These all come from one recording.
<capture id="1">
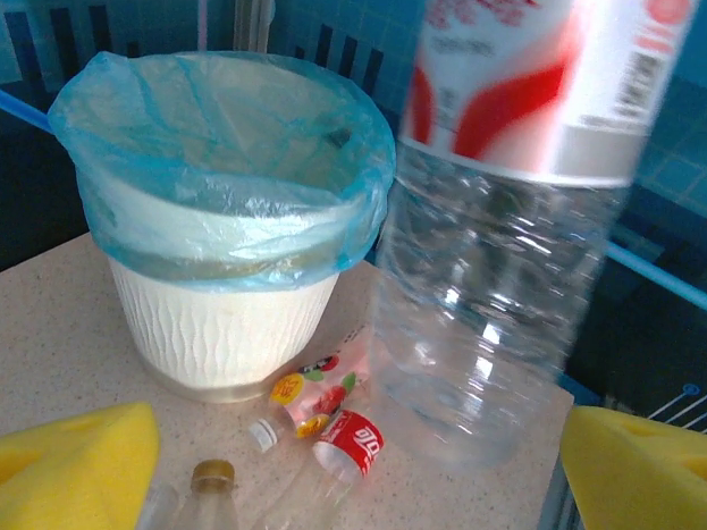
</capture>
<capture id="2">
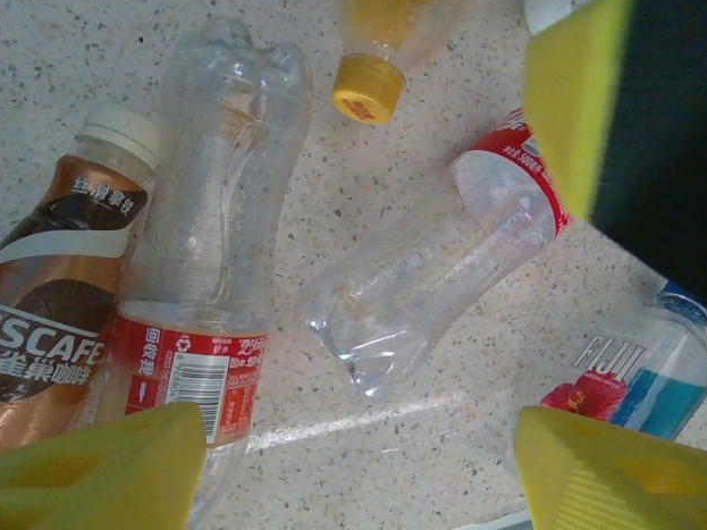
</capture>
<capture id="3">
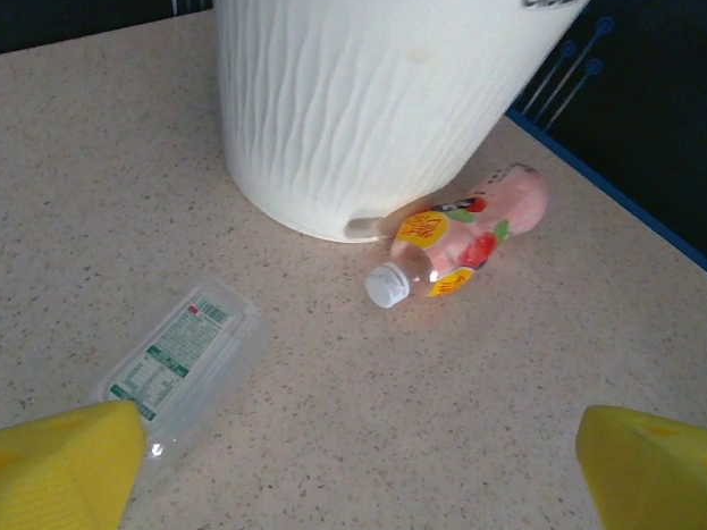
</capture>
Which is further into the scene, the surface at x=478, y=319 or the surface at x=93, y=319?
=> The surface at x=478, y=319.
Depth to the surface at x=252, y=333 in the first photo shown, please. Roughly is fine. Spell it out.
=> Forty-one centimetres.
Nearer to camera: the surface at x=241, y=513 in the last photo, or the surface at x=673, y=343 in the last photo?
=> The surface at x=241, y=513 in the last photo.
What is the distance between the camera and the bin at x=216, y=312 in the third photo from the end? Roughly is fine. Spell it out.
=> Thirty-seven centimetres.
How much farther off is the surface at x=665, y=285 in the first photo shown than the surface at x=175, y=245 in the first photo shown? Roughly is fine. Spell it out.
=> Twenty-four centimetres.
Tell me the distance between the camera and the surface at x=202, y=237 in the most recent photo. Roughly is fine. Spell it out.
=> Thirty-six centimetres.
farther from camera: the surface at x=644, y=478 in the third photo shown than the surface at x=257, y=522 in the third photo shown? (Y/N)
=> N.
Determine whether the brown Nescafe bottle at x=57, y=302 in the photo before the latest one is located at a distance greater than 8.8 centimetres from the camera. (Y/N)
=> Y.
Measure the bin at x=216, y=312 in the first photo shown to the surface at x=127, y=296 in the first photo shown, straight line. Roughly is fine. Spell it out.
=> Ten centimetres.
